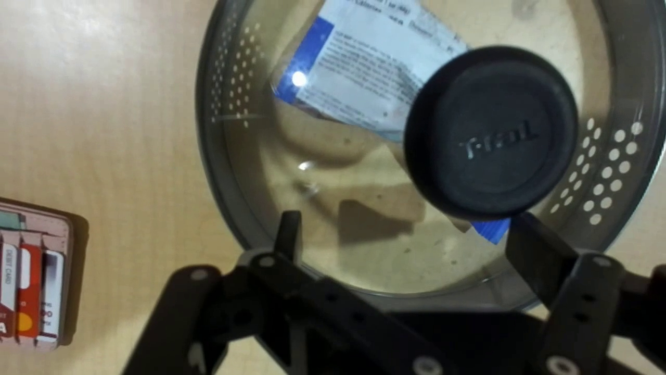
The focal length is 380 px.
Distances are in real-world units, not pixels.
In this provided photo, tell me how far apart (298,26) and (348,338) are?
0.485ft

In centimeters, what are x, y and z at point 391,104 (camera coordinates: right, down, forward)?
(2.5, -3.7, 16.9)

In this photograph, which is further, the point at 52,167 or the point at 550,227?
the point at 550,227

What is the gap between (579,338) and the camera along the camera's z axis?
7.8 centimetres

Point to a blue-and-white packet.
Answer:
(359, 67)

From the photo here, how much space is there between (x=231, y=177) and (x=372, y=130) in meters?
0.07

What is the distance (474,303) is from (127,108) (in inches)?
8.12

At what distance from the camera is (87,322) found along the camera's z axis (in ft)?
0.69

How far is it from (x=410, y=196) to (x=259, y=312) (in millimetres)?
112

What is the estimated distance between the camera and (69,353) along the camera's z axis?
215mm

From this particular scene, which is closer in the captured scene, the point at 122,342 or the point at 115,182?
the point at 115,182

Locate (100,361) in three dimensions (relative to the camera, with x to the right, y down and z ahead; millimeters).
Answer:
(-133, 98, 217)

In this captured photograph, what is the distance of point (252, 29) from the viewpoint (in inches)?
7.02

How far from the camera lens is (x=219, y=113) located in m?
0.18

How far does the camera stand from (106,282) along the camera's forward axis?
20.5 cm

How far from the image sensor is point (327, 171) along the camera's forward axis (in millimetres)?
196

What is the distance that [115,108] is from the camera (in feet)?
0.60

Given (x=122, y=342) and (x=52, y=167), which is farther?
(x=122, y=342)
